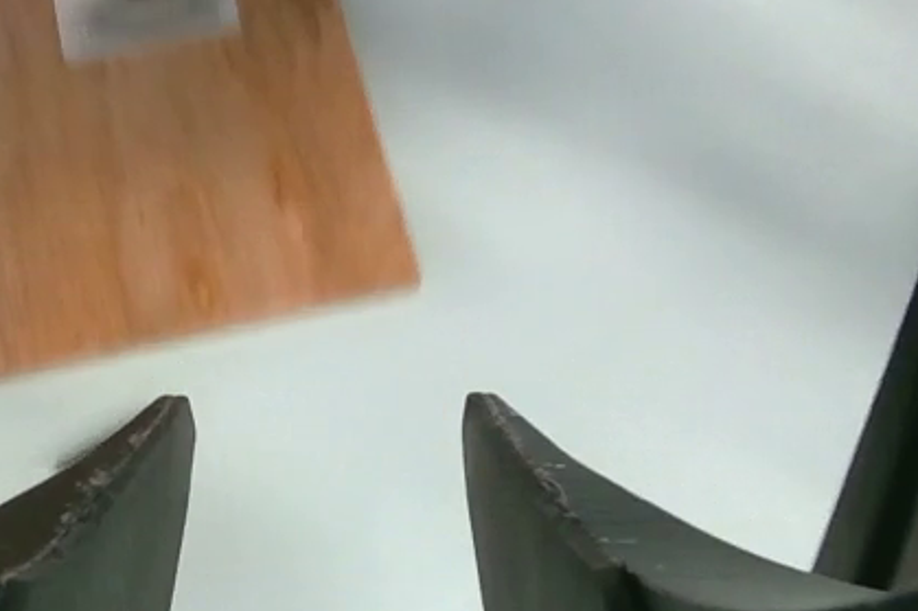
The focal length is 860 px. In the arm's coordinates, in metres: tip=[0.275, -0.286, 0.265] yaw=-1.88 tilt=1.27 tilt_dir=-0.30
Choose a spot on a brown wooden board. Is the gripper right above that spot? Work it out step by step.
Brown wooden board: pixel (185, 189)
Going straight down, the gripper lands at: (342, 573)
Error right in the picture ≈ -0.079 m
Error up in the picture ≈ 0.189 m
Picture right, in the arm's axes = (cos(yaw), sin(yaw)) = (cos(-1.88), sin(-1.88)) = (-0.304, -0.953)
Picture up, in the arm's axes = (-sin(yaw), cos(yaw)) = (0.953, -0.304)
Move = error right × picture right + error up × picture up = -0.079 × (-0.304, -0.953) + 0.189 × (0.953, -0.304) = (0.204, 0.018) m
New position = tip + move = (0.275, -0.286) + (0.204, 0.018) = (0.479, -0.268) m
Length of the move = √(0.204² + 0.018²) = 0.205 m
Lined up (within 0.02 m)? 0.205 ≥ 0.02, so no
